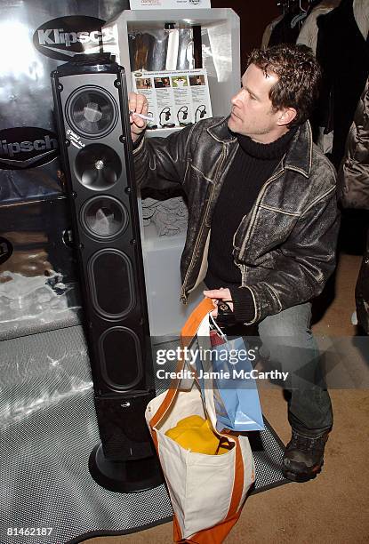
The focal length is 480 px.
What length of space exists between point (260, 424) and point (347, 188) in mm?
652

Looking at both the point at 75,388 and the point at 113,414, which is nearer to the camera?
the point at 113,414

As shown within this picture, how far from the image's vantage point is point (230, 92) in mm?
1972

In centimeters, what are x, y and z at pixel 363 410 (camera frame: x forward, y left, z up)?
(177, -66, -51)

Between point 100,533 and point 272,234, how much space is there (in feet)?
3.19

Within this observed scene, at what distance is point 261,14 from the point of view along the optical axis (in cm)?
330

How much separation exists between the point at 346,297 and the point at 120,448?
5.23ft

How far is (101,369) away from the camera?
4.33 ft

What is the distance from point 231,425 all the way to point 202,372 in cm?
14

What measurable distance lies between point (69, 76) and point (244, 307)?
0.70 meters

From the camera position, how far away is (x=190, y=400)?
134 cm

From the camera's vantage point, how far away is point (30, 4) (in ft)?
6.17

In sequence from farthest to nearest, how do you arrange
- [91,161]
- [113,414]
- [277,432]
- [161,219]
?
[161,219]
[277,432]
[113,414]
[91,161]

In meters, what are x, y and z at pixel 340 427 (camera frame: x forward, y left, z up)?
(1.69, -0.55, -0.55)

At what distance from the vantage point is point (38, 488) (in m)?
1.46

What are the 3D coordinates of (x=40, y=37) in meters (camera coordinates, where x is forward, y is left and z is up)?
(1.93, 0.58, 0.95)

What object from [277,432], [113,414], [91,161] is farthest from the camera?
[277,432]

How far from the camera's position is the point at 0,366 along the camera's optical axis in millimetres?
2064

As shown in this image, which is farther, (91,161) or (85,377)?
(85,377)

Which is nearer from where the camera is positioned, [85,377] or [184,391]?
[184,391]

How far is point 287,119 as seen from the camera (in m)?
1.34

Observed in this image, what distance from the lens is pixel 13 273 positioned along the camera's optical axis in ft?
7.42

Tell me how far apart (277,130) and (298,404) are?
82cm
